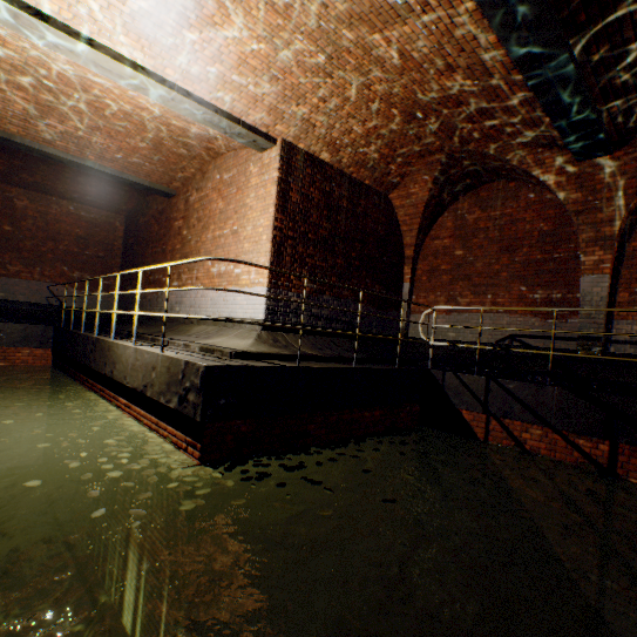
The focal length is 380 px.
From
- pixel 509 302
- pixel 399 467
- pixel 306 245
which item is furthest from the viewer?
pixel 509 302

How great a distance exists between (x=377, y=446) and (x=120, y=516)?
4557 mm

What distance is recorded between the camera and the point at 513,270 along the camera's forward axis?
9.02 meters

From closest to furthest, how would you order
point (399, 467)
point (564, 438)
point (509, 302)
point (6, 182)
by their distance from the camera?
point (564, 438) < point (399, 467) < point (509, 302) < point (6, 182)

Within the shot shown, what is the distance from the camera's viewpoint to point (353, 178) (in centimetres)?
943

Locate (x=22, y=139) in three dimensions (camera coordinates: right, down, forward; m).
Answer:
(-6.91, -4.19, 9.09)

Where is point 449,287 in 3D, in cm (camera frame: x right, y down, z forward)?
(358, -82, 1016)

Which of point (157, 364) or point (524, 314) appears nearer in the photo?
point (157, 364)

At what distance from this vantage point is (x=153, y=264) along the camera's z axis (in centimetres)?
1253

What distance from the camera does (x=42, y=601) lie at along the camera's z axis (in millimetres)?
6565

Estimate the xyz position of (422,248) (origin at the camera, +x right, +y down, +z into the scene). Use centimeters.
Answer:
(304, -203, 1092)

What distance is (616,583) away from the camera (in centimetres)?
529

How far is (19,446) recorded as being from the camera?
11.2 metres

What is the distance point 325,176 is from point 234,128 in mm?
2277

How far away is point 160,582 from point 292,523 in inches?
74.2

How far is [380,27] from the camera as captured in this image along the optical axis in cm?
527

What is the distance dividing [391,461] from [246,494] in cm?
325

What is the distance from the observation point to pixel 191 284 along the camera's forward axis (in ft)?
33.7

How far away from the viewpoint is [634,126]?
6.43 metres

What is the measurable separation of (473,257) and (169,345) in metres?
7.65

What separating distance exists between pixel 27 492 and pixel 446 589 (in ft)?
36.2

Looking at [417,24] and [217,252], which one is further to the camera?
[217,252]

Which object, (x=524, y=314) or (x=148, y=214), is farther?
(x=148, y=214)
